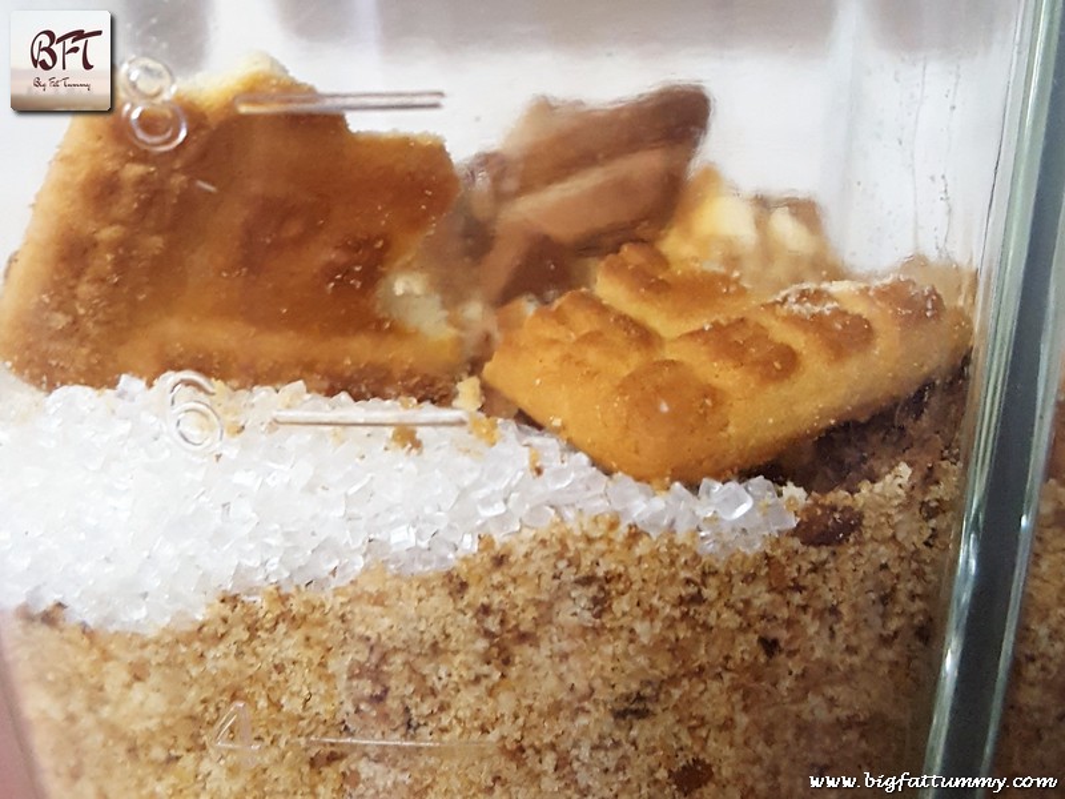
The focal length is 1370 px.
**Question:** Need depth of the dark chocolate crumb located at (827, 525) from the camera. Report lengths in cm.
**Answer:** Around 9 cm.

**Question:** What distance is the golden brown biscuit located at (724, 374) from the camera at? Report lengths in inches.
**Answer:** Around 3 in.

